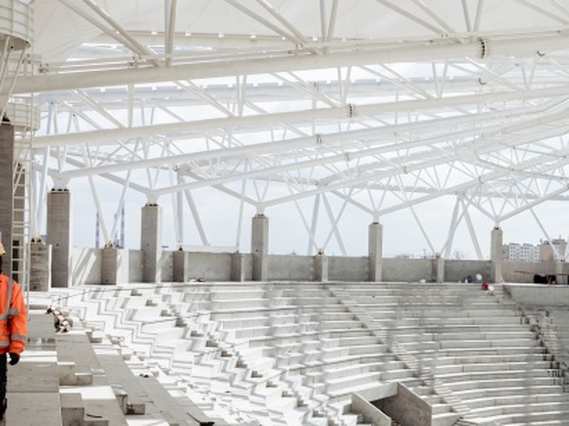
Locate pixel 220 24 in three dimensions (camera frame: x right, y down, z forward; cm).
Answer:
(-132, -407, 2122)

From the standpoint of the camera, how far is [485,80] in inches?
1042

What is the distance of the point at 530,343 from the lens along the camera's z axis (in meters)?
31.7

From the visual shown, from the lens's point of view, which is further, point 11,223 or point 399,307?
point 399,307

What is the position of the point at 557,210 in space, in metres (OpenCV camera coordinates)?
(15.94, -0.16, 54.04)

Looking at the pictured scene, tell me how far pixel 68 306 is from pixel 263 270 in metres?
13.5

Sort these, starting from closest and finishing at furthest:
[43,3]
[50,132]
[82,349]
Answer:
[82,349] → [43,3] → [50,132]

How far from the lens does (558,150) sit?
38863 mm

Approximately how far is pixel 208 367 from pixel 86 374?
11401 millimetres

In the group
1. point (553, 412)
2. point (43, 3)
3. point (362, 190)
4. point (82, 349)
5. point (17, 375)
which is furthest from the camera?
point (362, 190)

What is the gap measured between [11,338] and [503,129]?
1113 inches

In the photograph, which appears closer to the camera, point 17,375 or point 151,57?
point 17,375

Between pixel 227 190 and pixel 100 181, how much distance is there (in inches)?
220

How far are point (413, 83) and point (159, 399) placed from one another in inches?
540

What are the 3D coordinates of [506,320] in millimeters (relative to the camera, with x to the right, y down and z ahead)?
(7993, 3870, 33412)

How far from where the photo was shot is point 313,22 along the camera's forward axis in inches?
870

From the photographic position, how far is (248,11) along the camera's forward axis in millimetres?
15218

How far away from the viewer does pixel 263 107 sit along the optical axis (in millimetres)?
32786

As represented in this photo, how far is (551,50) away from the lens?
1886 cm

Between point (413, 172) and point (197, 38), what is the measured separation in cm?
2698

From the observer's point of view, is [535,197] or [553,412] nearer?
[553,412]

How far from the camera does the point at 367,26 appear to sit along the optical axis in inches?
824

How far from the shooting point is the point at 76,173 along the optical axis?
3320 cm
